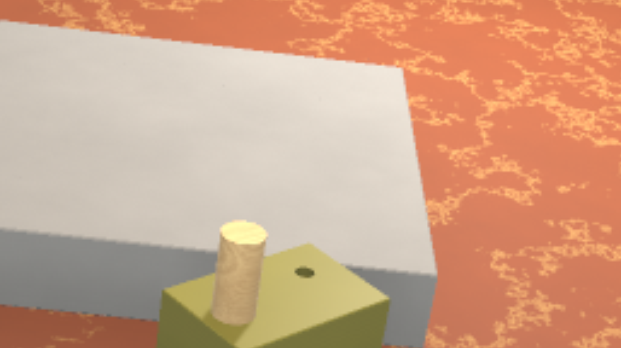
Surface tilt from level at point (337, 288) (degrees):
0°
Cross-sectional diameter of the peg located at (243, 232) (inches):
0.7 inches
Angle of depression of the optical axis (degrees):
27°
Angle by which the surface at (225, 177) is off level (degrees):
0°
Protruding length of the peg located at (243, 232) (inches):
1.4 inches
